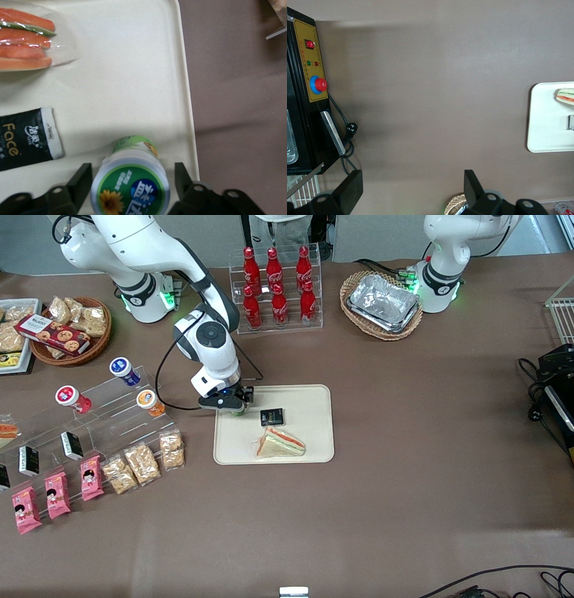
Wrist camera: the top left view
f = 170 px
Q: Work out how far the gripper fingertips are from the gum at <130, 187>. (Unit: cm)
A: 4 cm
